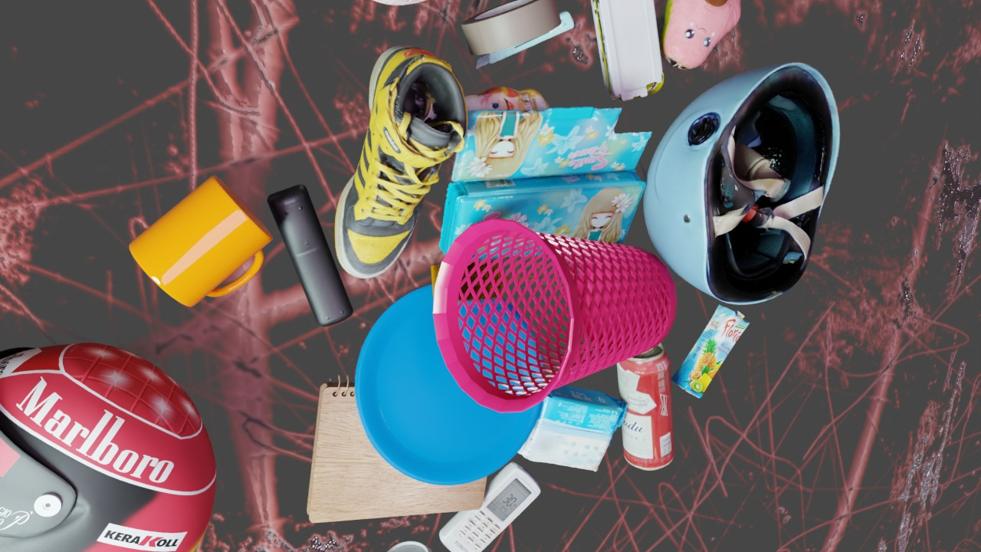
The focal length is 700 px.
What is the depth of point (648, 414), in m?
0.885
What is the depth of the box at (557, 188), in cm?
75.0
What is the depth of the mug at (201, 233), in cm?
65.7
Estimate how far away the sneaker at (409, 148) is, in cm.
67.3
